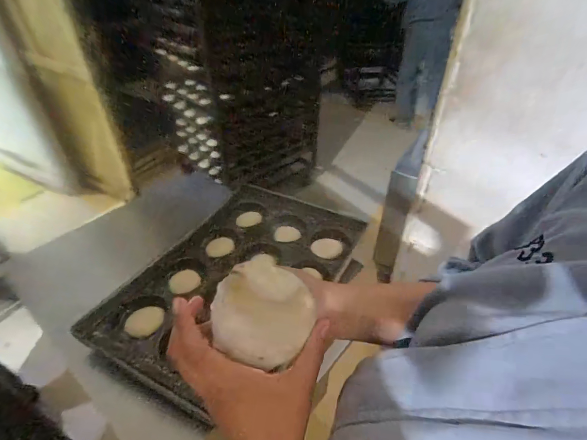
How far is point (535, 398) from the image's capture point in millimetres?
156

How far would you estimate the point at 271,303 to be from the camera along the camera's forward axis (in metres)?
0.279

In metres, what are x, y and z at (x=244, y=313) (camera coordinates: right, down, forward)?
(-0.039, 0.074, 0.275)

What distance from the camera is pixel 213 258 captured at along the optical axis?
800 mm

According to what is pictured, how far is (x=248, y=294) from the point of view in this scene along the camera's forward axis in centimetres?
27.7

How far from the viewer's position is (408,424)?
19.0 centimetres

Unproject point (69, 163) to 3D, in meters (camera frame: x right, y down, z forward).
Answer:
(-1.408, -0.359, 2.243)

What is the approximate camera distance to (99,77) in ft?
5.733

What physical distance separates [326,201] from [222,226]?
1.402 meters

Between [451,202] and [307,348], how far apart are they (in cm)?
80.8

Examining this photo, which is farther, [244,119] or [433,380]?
[244,119]

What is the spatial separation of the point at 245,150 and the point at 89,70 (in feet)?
2.744

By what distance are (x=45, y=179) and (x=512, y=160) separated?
2706 millimetres

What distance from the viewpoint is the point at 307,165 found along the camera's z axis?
7.764ft

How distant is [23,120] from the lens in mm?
2254

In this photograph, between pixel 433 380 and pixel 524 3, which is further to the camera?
pixel 524 3

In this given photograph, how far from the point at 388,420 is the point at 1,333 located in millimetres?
1817

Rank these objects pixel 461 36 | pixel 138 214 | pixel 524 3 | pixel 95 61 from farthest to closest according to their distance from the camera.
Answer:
pixel 95 61 → pixel 138 214 → pixel 461 36 → pixel 524 3

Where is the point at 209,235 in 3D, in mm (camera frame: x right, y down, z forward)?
(-202, 37, 846)

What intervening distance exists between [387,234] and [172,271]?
1030mm

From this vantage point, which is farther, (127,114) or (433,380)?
(127,114)

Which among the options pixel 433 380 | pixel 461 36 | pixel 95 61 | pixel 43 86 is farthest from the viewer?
pixel 43 86

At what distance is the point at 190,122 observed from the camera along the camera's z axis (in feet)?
6.278
